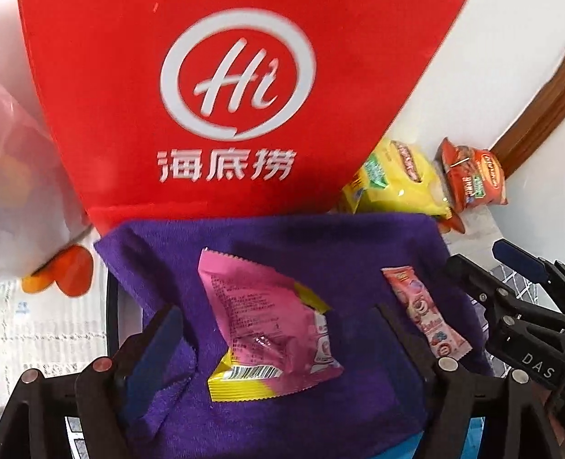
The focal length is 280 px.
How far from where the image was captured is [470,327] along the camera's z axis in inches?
9.12

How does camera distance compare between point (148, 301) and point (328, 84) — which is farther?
point (148, 301)

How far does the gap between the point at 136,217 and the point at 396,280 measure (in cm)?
25.0

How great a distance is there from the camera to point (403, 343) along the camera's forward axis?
83 mm

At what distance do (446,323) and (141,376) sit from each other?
29.2 cm

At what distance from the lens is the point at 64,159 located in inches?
5.26

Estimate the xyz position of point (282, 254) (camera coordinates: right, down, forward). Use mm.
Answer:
(0, 23, 253)

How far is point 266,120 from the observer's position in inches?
6.41

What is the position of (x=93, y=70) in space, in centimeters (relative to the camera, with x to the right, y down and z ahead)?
(-9.1, -7.8, 9.7)

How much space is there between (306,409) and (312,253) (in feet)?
0.462

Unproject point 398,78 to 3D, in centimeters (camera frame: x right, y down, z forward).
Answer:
(7.4, -9.5, 14.8)

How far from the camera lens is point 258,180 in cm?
20.7

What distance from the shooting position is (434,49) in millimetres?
127

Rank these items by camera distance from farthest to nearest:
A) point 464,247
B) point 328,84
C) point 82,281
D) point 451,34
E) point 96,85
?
point 464,247 > point 451,34 > point 82,281 > point 328,84 > point 96,85

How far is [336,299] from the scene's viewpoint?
0.814 ft

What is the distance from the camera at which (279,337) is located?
0.164 meters

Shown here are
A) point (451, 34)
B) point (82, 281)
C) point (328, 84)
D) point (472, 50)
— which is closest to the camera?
point (328, 84)

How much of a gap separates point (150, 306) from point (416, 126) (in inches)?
16.13

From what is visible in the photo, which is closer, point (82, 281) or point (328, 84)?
point (328, 84)

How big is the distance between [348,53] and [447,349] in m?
0.255

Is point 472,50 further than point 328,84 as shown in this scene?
Yes

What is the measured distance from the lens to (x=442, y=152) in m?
0.415

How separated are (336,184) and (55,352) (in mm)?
279
